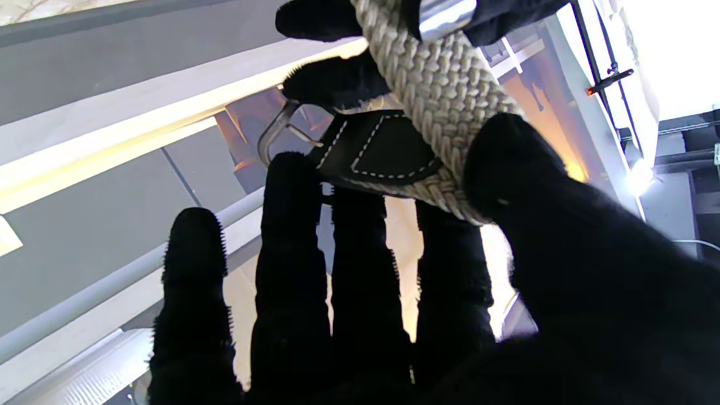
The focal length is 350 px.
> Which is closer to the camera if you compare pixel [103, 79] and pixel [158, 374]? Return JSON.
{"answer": "pixel [158, 374]"}
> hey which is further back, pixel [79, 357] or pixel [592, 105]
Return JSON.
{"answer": "pixel [592, 105]"}
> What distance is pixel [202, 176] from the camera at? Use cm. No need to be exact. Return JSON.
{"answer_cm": 38}
